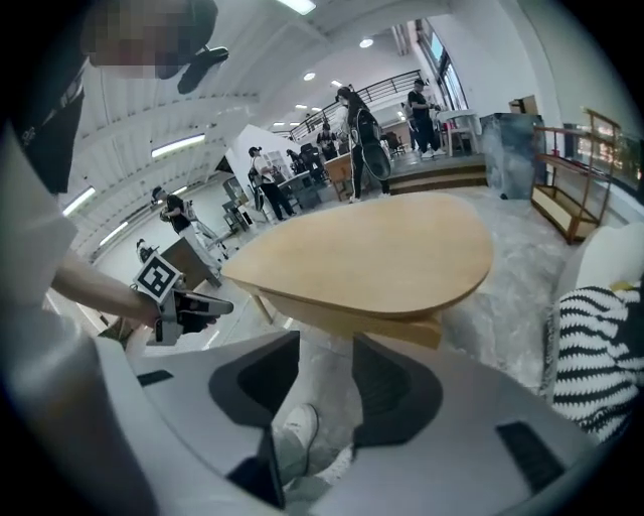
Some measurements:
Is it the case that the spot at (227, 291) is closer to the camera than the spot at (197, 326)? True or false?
false
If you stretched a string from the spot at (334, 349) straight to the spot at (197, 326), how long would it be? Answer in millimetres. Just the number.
537
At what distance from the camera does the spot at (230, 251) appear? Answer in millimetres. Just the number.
2763
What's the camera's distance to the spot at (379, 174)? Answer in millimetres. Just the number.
1579
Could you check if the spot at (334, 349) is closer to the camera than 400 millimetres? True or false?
false
